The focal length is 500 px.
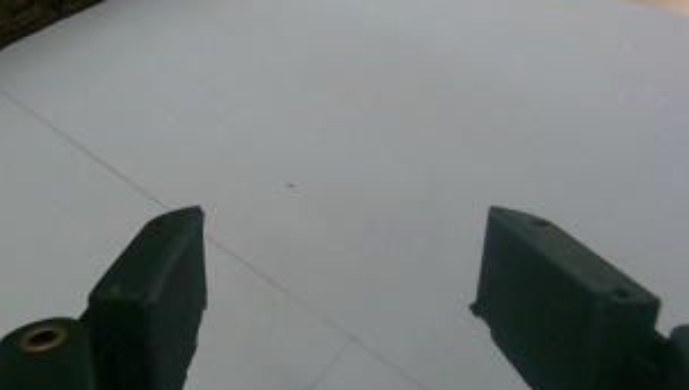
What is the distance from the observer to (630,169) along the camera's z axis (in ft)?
0.770

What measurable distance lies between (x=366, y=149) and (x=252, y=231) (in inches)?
2.78

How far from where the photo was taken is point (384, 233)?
0.206m

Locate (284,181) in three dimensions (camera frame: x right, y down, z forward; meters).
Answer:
(-0.028, -0.006, 0.226)

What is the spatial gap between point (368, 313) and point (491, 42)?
197mm

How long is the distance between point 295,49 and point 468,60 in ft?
0.329

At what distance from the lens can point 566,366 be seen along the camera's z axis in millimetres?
78

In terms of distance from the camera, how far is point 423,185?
0.739ft

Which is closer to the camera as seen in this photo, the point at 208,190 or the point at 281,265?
the point at 281,265

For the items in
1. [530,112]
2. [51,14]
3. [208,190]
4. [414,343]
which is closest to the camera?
[414,343]

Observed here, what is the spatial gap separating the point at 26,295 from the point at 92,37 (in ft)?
0.624

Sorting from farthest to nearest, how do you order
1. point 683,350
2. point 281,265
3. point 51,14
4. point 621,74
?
point 51,14 → point 621,74 → point 281,265 → point 683,350

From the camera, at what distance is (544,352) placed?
8.4 cm

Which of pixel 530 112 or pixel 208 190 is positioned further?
pixel 530 112

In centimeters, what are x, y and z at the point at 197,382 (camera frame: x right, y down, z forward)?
(-5.0, 6.3, 16.1)

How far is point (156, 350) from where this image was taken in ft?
0.216

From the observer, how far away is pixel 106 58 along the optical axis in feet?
0.951

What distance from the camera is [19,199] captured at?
0.700ft

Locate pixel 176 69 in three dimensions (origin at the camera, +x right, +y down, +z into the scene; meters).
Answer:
(-0.097, -0.073, 0.283)

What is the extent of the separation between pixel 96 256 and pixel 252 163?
0.080 metres

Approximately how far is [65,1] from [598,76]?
1.077ft

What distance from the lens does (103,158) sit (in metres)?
0.233

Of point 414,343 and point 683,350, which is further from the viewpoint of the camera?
point 414,343
